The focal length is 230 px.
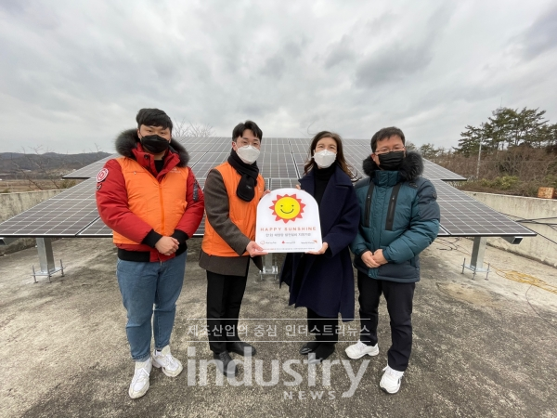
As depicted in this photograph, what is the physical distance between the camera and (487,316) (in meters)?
3.44

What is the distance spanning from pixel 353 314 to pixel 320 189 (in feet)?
4.05

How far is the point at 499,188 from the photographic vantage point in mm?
9094

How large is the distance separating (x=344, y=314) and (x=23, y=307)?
4.75 meters

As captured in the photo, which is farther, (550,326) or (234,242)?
(550,326)

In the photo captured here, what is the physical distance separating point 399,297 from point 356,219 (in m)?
0.78

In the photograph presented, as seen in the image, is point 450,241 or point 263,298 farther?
point 450,241

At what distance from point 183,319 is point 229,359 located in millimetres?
1253

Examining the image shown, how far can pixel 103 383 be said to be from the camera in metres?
2.24

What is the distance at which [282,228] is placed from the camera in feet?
6.57

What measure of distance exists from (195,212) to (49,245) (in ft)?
14.2

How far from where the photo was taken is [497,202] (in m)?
7.54

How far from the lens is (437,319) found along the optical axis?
334cm

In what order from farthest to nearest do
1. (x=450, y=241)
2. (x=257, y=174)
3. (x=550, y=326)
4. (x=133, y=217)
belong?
(x=450, y=241), (x=550, y=326), (x=257, y=174), (x=133, y=217)

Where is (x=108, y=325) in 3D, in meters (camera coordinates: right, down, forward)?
(-2.32, 1.59, 3.12)

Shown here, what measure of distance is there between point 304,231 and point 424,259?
5154 millimetres

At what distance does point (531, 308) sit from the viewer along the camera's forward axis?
145 inches

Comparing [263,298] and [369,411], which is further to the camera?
[263,298]

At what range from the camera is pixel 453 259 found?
226 inches

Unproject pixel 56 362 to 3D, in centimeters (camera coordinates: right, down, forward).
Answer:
(-244, 168, 251)

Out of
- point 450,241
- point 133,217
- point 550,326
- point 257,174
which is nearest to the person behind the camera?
point 133,217

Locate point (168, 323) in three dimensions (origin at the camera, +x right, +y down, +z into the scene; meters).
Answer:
(-1.09, 1.14, 2.27)

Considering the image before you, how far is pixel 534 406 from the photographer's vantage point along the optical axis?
2.07 m
